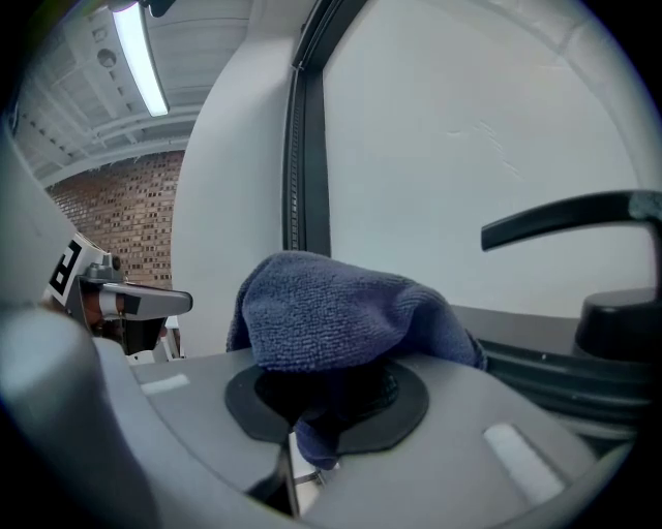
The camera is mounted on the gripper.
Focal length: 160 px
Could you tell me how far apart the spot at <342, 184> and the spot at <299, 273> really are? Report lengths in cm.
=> 27.3
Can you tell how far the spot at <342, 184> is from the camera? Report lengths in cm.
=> 28.1
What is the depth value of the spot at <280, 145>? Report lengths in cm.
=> 38.7
